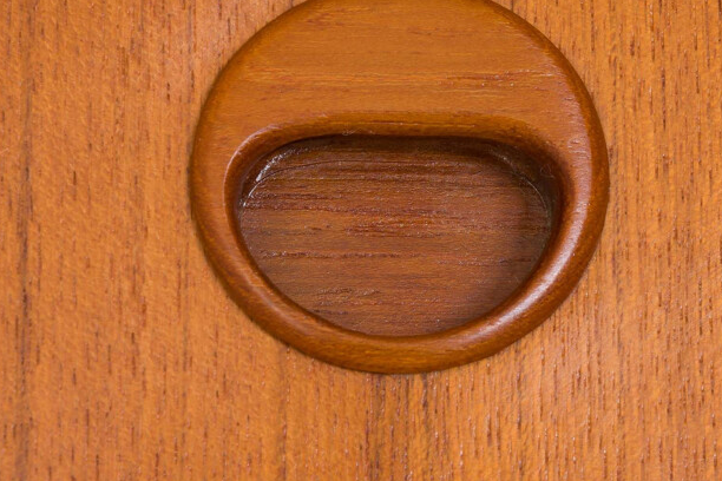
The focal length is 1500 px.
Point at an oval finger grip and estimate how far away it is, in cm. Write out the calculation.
Location: (413, 133)
Edge pixels: (190, 176), (604, 176)
Size in pixels = 604 − 190 = 414 px
Physical size ≈ 6.5 cm
Depth = focal length × physical size / size in pixels = 1500 × 6.5 / 414 = 23.6 cm
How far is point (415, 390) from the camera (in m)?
0.234
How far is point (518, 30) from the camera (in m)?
0.237
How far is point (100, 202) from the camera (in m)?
0.235
